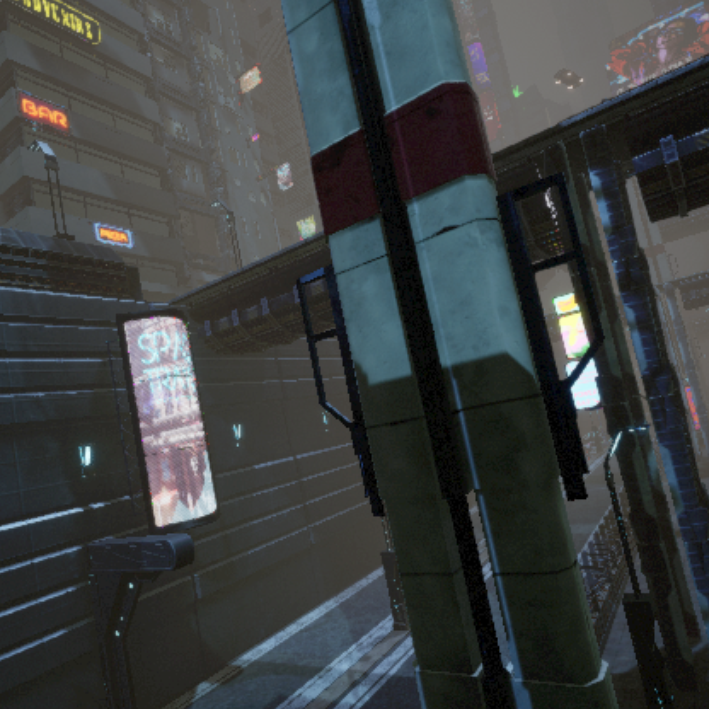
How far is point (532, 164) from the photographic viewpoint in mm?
12871

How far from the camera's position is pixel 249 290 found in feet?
57.2

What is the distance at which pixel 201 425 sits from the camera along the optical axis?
58.0 feet

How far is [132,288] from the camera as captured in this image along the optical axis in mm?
17710

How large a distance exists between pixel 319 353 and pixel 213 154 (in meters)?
24.8

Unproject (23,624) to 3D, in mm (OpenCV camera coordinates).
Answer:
(-7803, 6359, 12203)

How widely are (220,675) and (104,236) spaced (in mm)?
21896

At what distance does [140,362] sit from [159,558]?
6.68 m

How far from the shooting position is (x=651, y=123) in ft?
38.2

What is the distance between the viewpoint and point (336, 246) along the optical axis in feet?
23.2

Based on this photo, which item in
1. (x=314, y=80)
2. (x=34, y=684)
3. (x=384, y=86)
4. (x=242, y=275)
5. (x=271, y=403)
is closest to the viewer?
(x=384, y=86)

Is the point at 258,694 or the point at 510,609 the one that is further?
the point at 258,694

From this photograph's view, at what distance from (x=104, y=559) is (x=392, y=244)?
461 inches

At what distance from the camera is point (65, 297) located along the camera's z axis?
15188mm

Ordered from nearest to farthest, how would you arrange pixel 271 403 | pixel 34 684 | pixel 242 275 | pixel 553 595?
pixel 553 595 → pixel 34 684 → pixel 242 275 → pixel 271 403

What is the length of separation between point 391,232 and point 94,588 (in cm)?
1252

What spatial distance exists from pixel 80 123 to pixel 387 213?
2875cm

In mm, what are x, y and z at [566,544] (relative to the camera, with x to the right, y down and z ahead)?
(2224, 2017, 5795)

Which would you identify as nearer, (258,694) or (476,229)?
(476,229)

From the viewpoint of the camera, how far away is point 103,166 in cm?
2970

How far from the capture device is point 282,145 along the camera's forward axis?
5203 cm

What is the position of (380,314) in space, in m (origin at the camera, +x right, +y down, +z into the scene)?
(0.31, -0.48, 6.72)

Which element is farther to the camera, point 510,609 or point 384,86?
point 384,86
